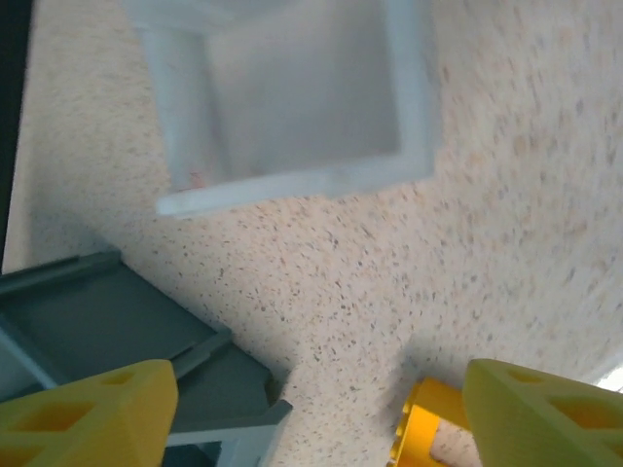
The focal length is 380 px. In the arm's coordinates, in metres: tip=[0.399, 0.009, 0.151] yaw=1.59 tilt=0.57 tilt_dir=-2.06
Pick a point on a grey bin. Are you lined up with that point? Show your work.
Grey bin: at (81, 318)
Spot straight below the gripper: (439, 255)
Gap right in the picture ≈ -0.231 m
Gap up in the picture ≈ -0.056 m
Picture right, in the arm's axes = (cos(yaw), sin(yaw)) = (cos(1.59), sin(1.59)) = (-0.019, 1.000)
Picture up, in the arm's axes = (-sin(yaw), cos(yaw)) = (-1.000, -0.019)
Move = gap right × picture right + gap up × picture up = -0.231 × (-0.019, 1.000) + (-0.056) × (-1.000, -0.019) = (0.060, -0.230) m
Target = tip + move = (0.399, 0.009) + (0.060, -0.230) = (0.459, -0.221) m
Distance to move = √(0.060² + (-0.230)²) = 0.238 m
Lined up (within 0.02 m)? 0.238 ≥ 0.02, so no
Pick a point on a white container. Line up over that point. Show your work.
White container: at (304, 97)
Spot straight below the gripper: (439, 255)
Gap right in the picture ≈ -0.082 m
Gap up in the picture ≈ 0.091 m
Picture right, in the arm's axes = (cos(yaw), sin(yaw)) = (cos(1.59), sin(1.59)) = (-0.019, 1.000)
Picture up, in the arm's axes = (-sin(yaw), cos(yaw)) = (-1.000, -0.019)
Move = gap right × picture right + gap up × picture up = -0.082 × (-0.019, 1.000) + 0.091 × (-1.000, -0.019) = (-0.089, -0.084) m
Target = tip + move = (0.399, 0.009) + (-0.089, -0.084) = (0.310, -0.075) m
Distance to move = √((-0.089)² + (-0.084)²) = 0.122 m
Lined up already (within 0.02 m)? 0.122 ≥ 0.02, so no
